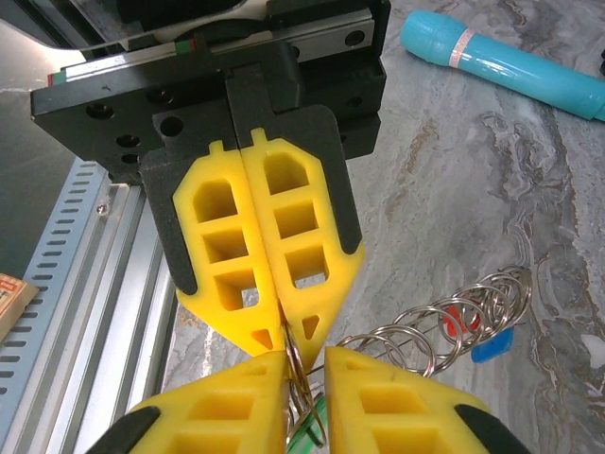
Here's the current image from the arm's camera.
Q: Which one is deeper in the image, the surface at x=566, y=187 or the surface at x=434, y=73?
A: The surface at x=434, y=73.
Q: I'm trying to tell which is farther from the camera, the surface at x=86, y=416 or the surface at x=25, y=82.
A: The surface at x=25, y=82.
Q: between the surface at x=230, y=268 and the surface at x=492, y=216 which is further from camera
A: The surface at x=492, y=216.
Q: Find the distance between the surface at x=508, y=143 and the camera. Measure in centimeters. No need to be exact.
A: 34 centimeters.
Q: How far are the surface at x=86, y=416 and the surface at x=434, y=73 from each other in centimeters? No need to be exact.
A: 44 centimeters.
